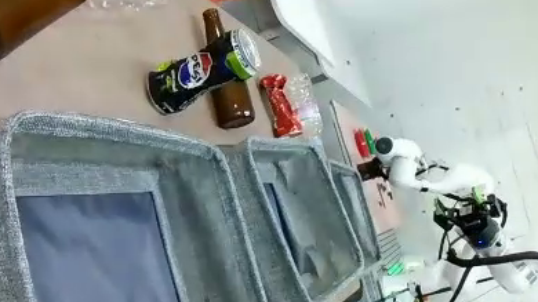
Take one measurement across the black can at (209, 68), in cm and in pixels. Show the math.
Real span ≈ 13.7 cm
Opposite edges: (149, 98), (256, 46)
Span in the image = √((256 − 149)² + (98 − 46)²) = 119 px
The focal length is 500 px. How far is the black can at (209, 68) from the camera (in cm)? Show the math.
Depth = focal length × real span ÷ span in the image = 500 × 13.7 ÷ 119 = 57.6 cm
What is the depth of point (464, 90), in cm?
335.7
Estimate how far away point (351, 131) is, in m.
2.23
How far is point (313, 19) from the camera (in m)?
1.71
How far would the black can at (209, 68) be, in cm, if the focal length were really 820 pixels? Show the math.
Depth = focal length × real span ÷ span in the image = 820 × 13.7 ÷ 119 = 94.4 cm
